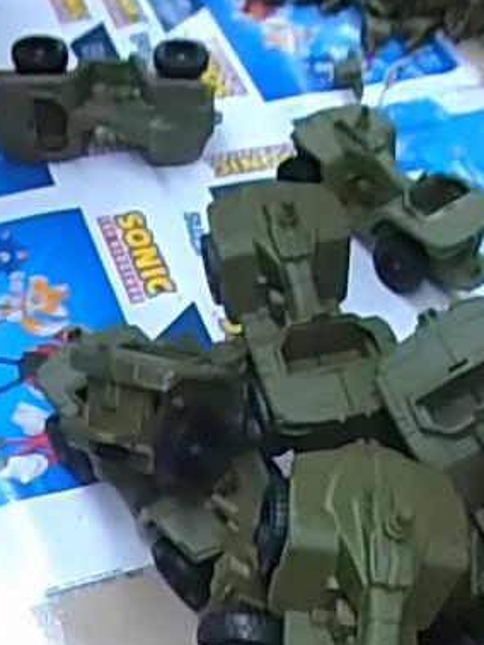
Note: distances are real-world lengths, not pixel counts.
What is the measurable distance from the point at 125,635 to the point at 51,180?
398 mm

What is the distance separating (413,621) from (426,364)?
0.122 metres

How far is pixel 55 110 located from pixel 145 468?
365mm

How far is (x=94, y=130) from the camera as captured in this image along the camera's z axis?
0.815 m

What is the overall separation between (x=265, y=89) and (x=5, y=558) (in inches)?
20.98

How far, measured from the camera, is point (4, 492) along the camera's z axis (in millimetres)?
605

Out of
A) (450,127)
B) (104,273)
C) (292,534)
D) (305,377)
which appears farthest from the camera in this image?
(450,127)

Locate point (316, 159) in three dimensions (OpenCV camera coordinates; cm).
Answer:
(5.7, -12.3, 76.2)

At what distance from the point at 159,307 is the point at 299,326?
230mm

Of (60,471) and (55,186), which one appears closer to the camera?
(60,471)

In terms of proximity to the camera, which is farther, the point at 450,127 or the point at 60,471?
the point at 450,127

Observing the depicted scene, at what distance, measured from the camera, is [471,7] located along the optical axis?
0.989 metres

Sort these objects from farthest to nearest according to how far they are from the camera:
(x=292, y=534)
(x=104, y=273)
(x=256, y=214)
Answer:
(x=104, y=273), (x=256, y=214), (x=292, y=534)

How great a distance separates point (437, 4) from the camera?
985mm

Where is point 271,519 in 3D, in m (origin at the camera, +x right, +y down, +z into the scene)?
(0.014, 0.090, 0.435)

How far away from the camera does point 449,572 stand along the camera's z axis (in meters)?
0.399

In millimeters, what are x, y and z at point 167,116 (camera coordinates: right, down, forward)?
(-59, -162, 795)

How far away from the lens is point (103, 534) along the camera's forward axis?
589 mm

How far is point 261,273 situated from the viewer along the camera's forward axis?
0.563m

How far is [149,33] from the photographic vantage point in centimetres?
97.9

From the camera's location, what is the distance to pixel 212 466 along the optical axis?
51.6 centimetres

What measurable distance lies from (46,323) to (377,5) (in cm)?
49.5

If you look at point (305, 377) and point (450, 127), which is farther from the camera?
point (450, 127)
